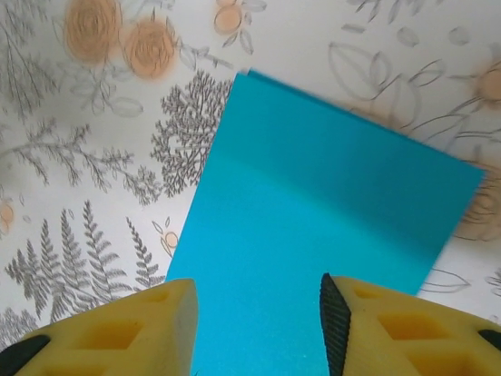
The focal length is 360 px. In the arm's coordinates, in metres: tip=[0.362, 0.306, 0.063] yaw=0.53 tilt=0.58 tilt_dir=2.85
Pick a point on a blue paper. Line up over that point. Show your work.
Blue paper: pixel (327, 203)
Where the gripper would land: (311, 245)
Offset right in the picture ≈ 0.006 m
Offset up in the picture ≈ 0.016 m
Picture right, in the arm's axes = (cos(yaw), sin(yaw)) = (cos(0.53), sin(0.53)) = (0.863, 0.506)
Picture up, in the arm's axes = (-sin(yaw), cos(yaw)) = (-0.506, 0.863)
Move = offset right · picture right + offset up · picture up = 0.006 · (0.863, 0.506) + 0.016 · (-0.506, 0.863) = (-0.003, 0.017) m
Target = tip + move = (0.362, 0.306) + (-0.003, 0.017) = (0.359, 0.323) m
Length of the move = √((-0.003)² + 0.017²) = 0.017 m
Lined up to begin with (within 0.02 m)? 0.017 < 0.02, so yes
